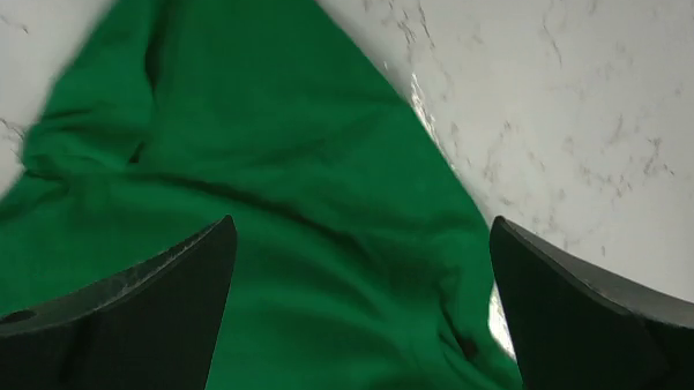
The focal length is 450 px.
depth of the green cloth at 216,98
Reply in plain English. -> Roughly 0.246m.
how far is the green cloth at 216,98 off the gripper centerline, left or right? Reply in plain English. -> It comes to 0.080m to the left.
